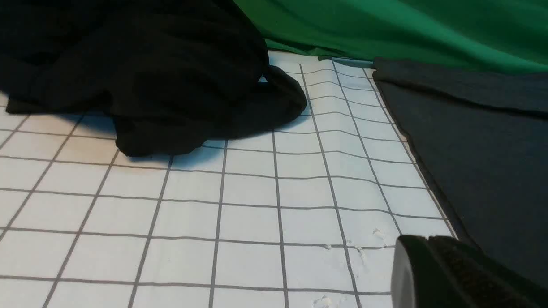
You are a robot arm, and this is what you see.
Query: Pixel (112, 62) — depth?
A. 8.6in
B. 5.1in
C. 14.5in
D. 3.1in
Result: C. 14.5in
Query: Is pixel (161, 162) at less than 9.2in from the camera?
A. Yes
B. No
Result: B. No
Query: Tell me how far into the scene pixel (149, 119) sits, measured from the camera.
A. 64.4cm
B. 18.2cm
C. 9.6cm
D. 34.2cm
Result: D. 34.2cm
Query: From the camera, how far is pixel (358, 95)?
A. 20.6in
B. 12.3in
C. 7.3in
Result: A. 20.6in
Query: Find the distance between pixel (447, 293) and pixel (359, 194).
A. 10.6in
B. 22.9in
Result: A. 10.6in
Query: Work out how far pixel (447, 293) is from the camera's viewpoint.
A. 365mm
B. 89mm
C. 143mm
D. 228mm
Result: B. 89mm
